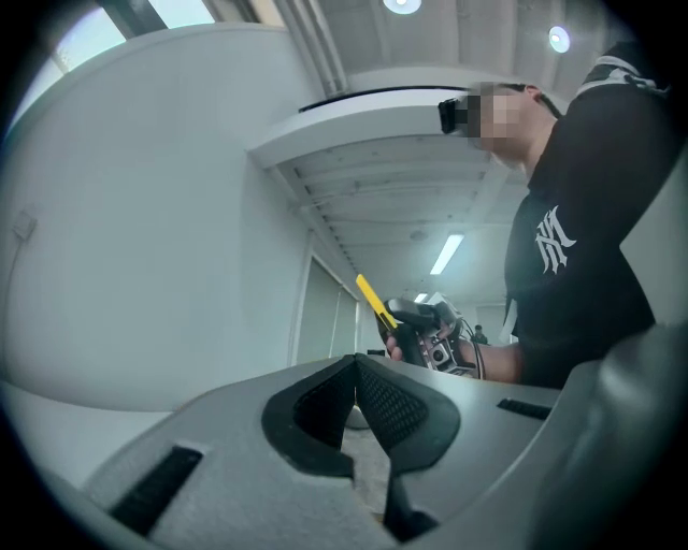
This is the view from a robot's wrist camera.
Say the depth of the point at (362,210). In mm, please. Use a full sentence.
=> The camera is separated from the point at (362,210) by 2047 millimeters.
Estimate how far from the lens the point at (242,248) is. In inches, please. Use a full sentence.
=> The point at (242,248) lies at roughly 42 inches from the camera.
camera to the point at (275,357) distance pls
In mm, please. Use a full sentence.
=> Along the camera's viewing axis, the point at (275,357) is 1356 millimeters out.
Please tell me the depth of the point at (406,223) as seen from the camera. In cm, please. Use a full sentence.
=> Along the camera's viewing axis, the point at (406,223) is 218 centimeters out.
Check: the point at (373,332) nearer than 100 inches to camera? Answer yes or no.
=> No
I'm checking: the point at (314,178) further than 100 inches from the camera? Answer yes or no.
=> No
